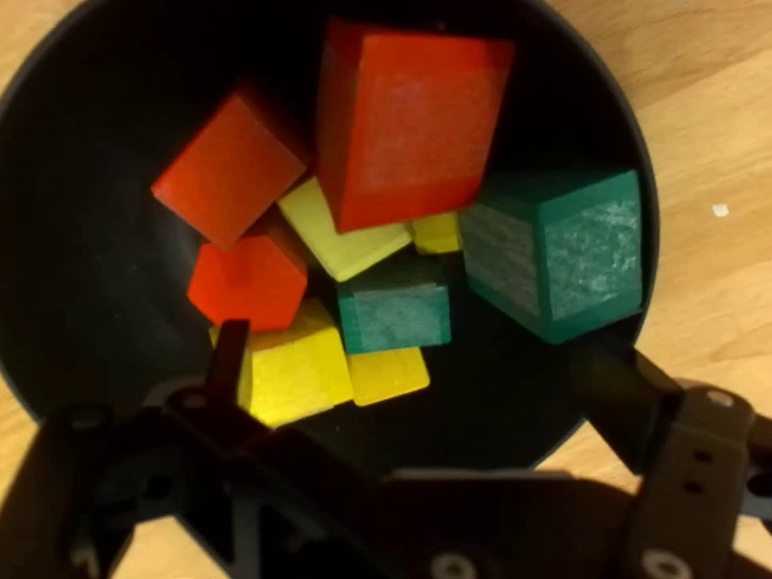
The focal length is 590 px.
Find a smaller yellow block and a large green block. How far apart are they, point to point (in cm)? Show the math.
Smaller yellow block: pixel (390, 376), depth ≈ 20.4 cm
Large green block: pixel (556, 249), depth ≈ 13.8 cm
Offset in the image plane ≈ 4.9 cm
Depth offset = 20.4 - 13.8 = 6.6 cm
Total distance = √(offset in the image plane² + depth offset²) = √(4.9² + 6.6²) = 8.2 cm
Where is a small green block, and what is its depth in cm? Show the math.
Location: (400, 317)
Edges: (338, 306), (449, 293)
Apparent span = √((449 - 338)² + (306 - 293)²) = 112 px
Real span ≈ 3.5 cm
Distance = focal length · real span / apparent span = 590 · 3.5 / 112 = 18.4 cm
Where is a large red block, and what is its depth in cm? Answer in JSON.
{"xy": [424, 129], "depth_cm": 13.7}
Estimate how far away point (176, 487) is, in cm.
11.5
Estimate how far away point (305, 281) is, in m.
0.183
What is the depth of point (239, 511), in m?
0.095
